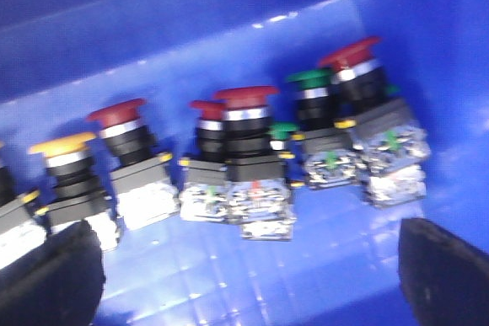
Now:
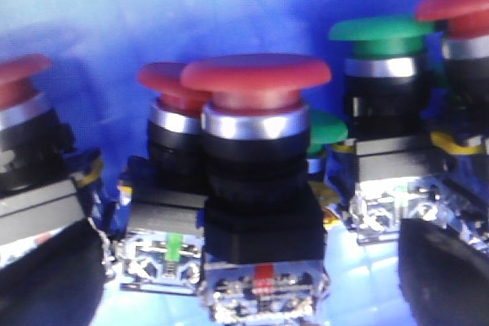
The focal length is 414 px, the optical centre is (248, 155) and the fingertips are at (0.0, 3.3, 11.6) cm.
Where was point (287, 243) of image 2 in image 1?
[266, 169]
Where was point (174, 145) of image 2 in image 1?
[209, 136]
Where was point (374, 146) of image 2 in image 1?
[312, 133]
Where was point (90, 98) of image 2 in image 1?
[162, 123]
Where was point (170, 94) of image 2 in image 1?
[206, 109]
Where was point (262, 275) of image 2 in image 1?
[254, 187]
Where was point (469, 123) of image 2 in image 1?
[350, 113]
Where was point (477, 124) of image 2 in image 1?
[354, 112]
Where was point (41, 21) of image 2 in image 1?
[138, 85]
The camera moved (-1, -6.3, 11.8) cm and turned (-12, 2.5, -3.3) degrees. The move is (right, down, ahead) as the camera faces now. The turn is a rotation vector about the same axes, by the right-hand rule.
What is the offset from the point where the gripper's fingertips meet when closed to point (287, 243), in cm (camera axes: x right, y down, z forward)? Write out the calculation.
Match in image 1: (266, 169)
Lens distortion: small
Without the rotation = (266, 169) rotated by (12, -2.5, 3.3) degrees = (250, 82)
Shift in y = 82 - 243 = -161 px
Pixels from centre = 82 - 155 = -73 px
Depth = (focal length * move down - pixels from centre * move ahead) / shift = (414 * (-6.3) - (-73) * 11.8) / (-161) = (-2608.2 - (-861.4)) / (-161) = -1746.8 / (-161) = 10.8 cm
Right of the camera = (x - centre x) * depth / focal length = (287 - 248) * 10.8 / 414 = 1.0 cm
Down from the camera = (y - centre y) * depth / focal length = (243 - 155) * 10.8 / 414 = 2.3 cm
From the fingertips = (right, down, depth) - fingertips = (1.0, 2.3, 10.8) - (0.0, 3.3, 11.6) = (1.0, -1.0, -0.8) cm
Between the fingers? maybe
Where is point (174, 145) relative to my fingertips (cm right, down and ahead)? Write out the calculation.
Match in image 1: (209, 136)
Lens distortion: small
Without the rotation = (209, 136) rotated by (12, -2.5, 3.3) degrees = (193, 44)
Shift in y = 44 - 145 = -101 px
Pixels from centre = 44 - 155 = -111 px
Depth = (focal length * move down - pixels from centre * move ahead) / shift = (414 * (-6.3) - (-111) * 11.8) / (-101) = (-2608.2 - (-1309.8)) / (-101) = -1298.4 / (-101) = 12.9 cm
Right of the camera = (x - centre x) * depth / focal length = (174 - 248) * 12.9 / 414 = -2.3 cm
Down from the camera = (y - centre y) * depth / focal length = (145 - 155) * 12.9 / 414 = -0.3 cm
From the fingertips = (right, down, depth) - fingertips = (-2.3, -0.3, 12.9) - (0.0, 3.3, 11.6) = (-2.3, -3.6, 1.3) cm
Between the fingers? no
